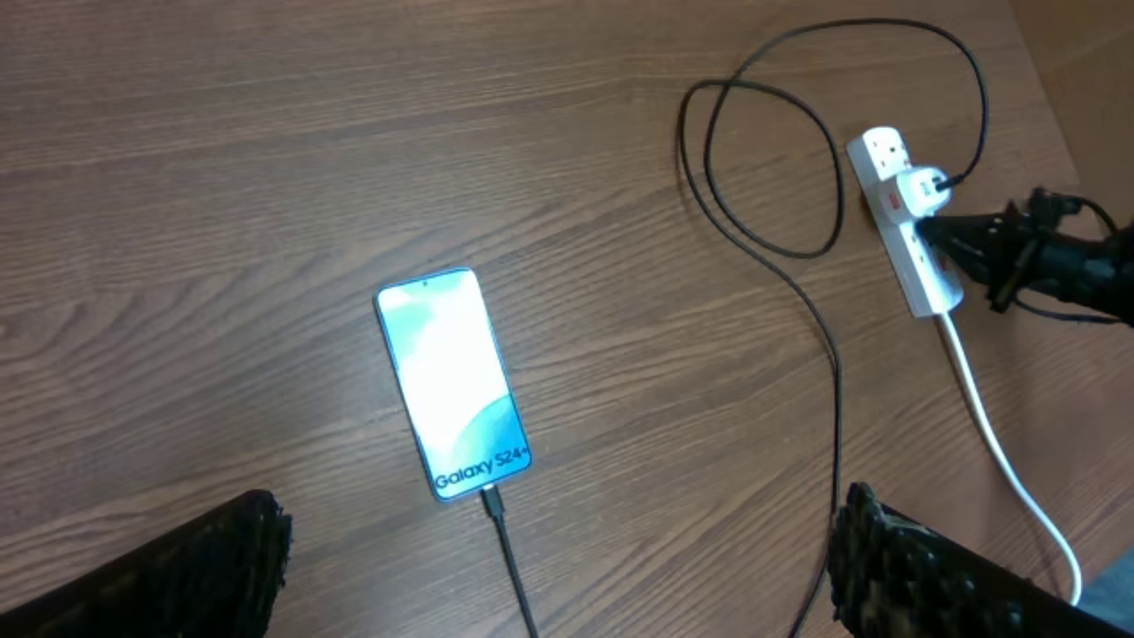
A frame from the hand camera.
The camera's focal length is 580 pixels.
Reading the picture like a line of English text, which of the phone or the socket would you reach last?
the socket
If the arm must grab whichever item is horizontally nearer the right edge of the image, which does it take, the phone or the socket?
the socket
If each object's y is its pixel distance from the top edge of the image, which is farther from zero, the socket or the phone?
the phone
